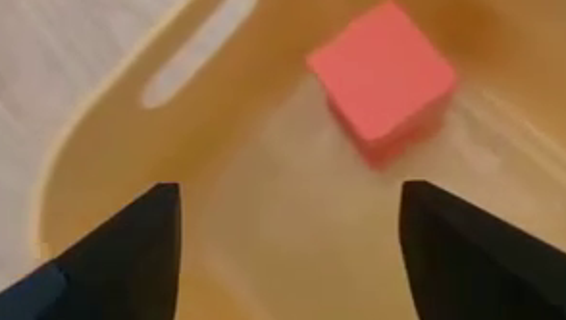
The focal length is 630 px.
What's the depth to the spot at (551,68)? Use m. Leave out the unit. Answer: 0.179
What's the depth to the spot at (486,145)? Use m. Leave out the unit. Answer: 0.215
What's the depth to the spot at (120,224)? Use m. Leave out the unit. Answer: 0.085
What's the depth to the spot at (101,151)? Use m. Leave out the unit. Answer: 0.169
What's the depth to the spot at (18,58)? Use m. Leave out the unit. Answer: 0.251
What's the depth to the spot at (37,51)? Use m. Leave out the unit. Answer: 0.250
